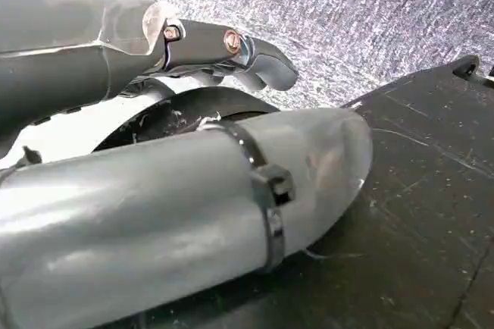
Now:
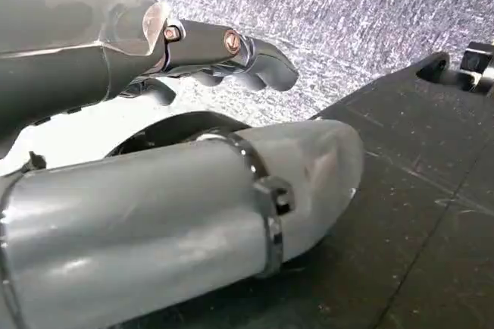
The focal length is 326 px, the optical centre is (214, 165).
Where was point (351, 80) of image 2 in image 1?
[359, 86]
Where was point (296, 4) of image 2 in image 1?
[310, 4]
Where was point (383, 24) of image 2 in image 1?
[396, 33]
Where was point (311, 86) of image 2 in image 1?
[317, 89]
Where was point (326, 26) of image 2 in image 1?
[338, 29]
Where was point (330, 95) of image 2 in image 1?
[336, 99]
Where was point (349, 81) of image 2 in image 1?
[356, 87]
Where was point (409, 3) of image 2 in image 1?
[424, 14]
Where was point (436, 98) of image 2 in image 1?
[477, 97]
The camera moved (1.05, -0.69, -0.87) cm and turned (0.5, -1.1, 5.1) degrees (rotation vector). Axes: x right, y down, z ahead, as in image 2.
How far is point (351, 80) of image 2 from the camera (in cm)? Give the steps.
In image 1: (359, 86)
Lens distortion: small
With the camera's turn undone = (359, 86) rotated by (-0.5, 1.1, -5.1) degrees = (359, 75)
Parallax in x = 359 - 351 = 8 px, too small to triangulate
Depth by eye ~ 70.5 cm
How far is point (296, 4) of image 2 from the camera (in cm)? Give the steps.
In image 1: (310, 4)
Lens distortion: small
With the camera's turn undone = (310, 4) rotated by (-0.5, 1.1, -5.1) degrees = (302, -2)
Parallax in x = 302 - 296 = 6 px, too small to triangulate
Depth by eye ~ 76.3 cm
